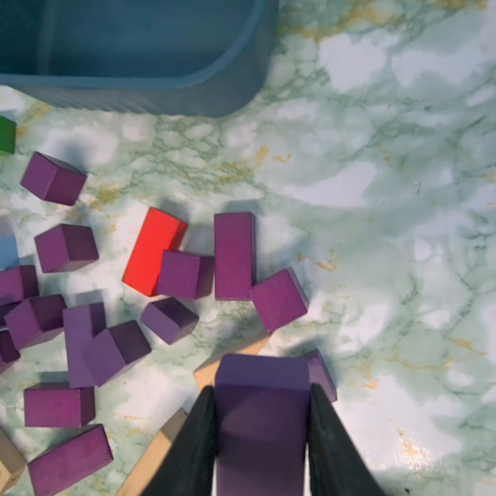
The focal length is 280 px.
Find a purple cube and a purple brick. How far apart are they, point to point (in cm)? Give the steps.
Purple cube: at (53, 180), depth ~ 22.0 cm
Purple brick: at (75, 459), depth ~ 22.1 cm
Difference across the image ~ 20.8 cm
Depth difference = 22.1 - 22.0 = 0.1 cm
Straight-line distance = sqrt(difference across the image**2 + depth difference**2) = sqrt(20.8**2 + 0.1**2) = 20.8 cm
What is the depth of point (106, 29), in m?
0.24
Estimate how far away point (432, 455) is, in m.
0.18
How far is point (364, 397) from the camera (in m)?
0.19
